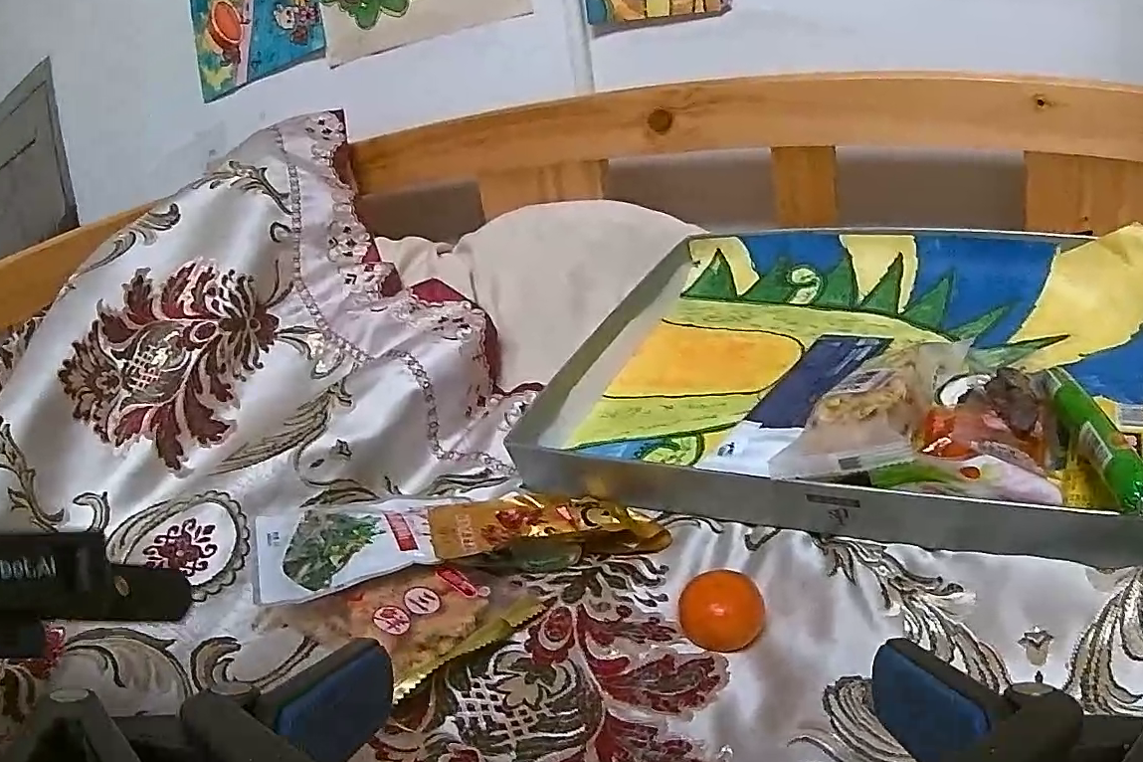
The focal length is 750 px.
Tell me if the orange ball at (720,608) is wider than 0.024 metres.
yes
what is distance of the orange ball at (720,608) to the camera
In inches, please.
11.1
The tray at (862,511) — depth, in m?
0.302
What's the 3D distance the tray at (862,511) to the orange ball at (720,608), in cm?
7.5
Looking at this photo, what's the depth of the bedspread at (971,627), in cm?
25.8
